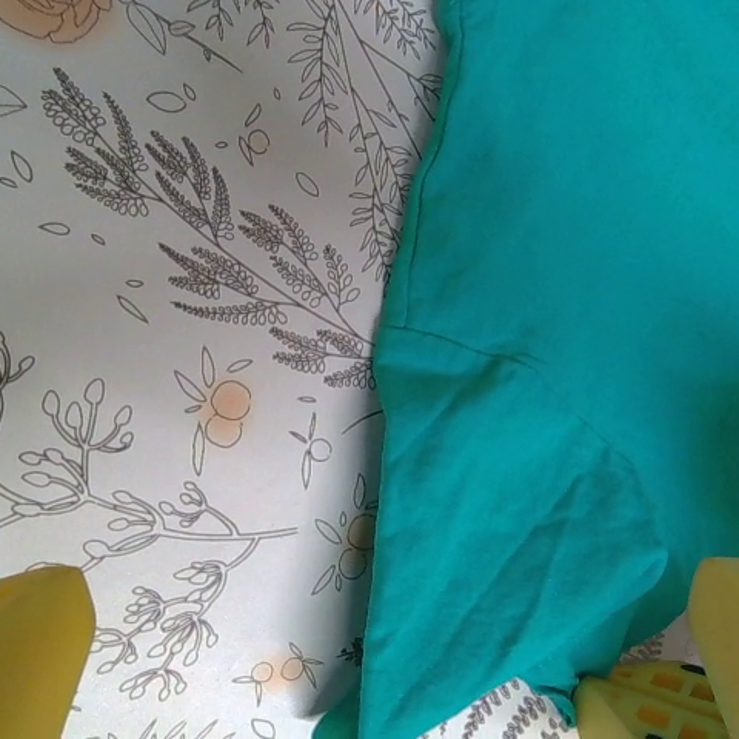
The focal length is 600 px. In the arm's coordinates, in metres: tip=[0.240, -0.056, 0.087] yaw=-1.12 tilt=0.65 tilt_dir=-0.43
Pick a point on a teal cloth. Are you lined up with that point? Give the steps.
Teal cloth: pixel (621, 350)
Going straight down, the gripper lands at: (242, 488)
Gap right in the picture ≈ 0.141 m
Gap up in the picture ≈ 0.033 m
Picture right, in the arm's axes = (cos(yaw), sin(yaw)) = (cos(-1.12), sin(-1.12)) = (0.436, -0.900)
Picture up, in the arm's axes = (-sin(yaw), cos(yaw)) = (0.900, 0.436)
Move = gap right × picture right + gap up × picture up = 0.141 × (0.436, -0.900) + 0.033 × (0.900, 0.436) = (0.091, -0.113) m
New position = tip + move = (0.240, -0.056) + (0.091, -0.113) = (0.331, -0.169) m
Length of the move = √(0.091² + (-0.113)²) = 0.145 m
Lined up (within 0.02 m)? 0.145 ≥ 0.02, so no
